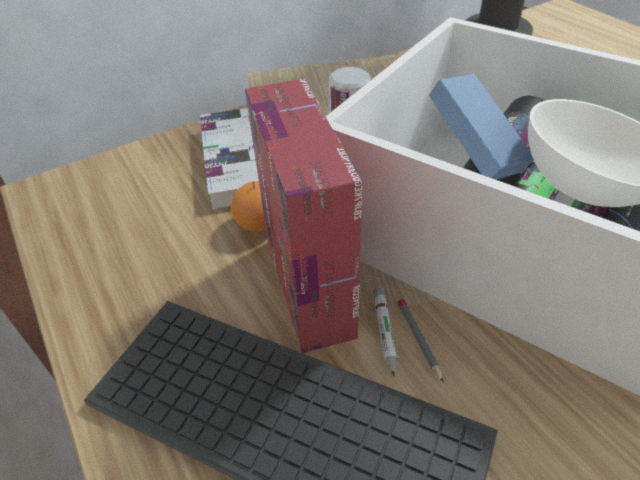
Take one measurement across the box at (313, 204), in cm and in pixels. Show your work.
True size ≈ 26.4 cm
Opposite edges: (295, 80), (334, 344)
Apparent size = √((334 - 295)² + (344 - 80)²) = 267 px
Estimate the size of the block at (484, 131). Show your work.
True size ≈ 12.5 cm
Opposite edges: (449, 78), (513, 173)
Apparent size = √((513 - 449)² + (173 - 78)²) = 115 px
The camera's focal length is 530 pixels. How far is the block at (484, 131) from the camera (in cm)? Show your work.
Depth = focal length · true size / apparent size = 530 · 12.5 / 115 = 57.6 cm
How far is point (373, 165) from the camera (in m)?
0.52
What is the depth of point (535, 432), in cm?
47.1
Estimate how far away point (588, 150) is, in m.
0.58
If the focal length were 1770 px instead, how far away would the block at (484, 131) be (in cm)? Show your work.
Depth = focal length · true size / apparent size = 1770 · 12.5 / 115 = 192.4 cm
